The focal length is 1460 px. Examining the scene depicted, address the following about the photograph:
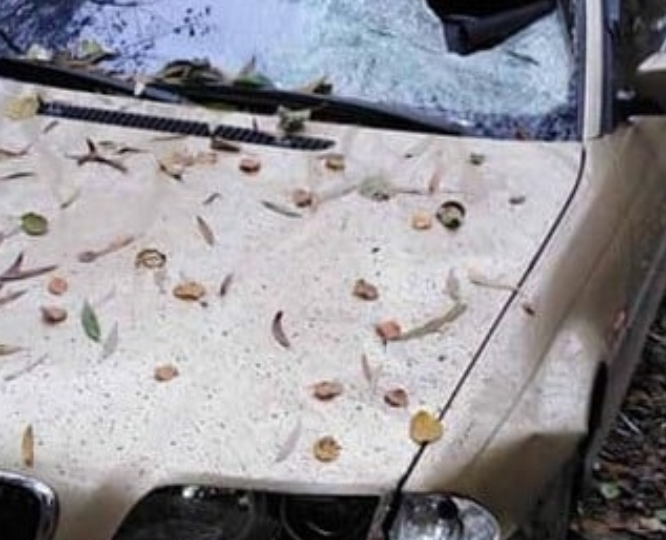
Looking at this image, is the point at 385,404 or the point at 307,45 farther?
the point at 307,45

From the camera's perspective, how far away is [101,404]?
2.44 m

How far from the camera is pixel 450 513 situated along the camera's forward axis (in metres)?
2.45

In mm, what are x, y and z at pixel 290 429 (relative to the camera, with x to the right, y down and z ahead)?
(-70, 267, 2427)

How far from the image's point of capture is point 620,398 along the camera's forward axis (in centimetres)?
377

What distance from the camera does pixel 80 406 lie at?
2.43 metres

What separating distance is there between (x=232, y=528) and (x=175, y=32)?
65.9 inches

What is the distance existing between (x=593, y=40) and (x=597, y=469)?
1221mm

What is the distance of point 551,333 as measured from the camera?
2.85 metres

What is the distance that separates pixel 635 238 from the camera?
3.61 metres

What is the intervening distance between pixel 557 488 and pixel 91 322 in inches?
38.1

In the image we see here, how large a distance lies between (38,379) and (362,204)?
0.89 m

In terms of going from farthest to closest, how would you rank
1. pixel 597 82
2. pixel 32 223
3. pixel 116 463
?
pixel 597 82
pixel 32 223
pixel 116 463

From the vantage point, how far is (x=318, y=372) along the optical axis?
2.56m

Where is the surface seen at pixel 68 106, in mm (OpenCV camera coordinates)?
(-636, -393, 3473)

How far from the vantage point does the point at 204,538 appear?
7.77 feet

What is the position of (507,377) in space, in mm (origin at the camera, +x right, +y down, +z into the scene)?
(315, 194, 2655)

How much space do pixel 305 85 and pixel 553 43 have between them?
2.07ft

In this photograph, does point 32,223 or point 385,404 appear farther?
point 32,223

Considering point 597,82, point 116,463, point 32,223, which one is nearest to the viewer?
point 116,463

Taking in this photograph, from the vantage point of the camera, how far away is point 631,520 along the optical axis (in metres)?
3.89

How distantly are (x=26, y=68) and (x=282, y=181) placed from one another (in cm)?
90
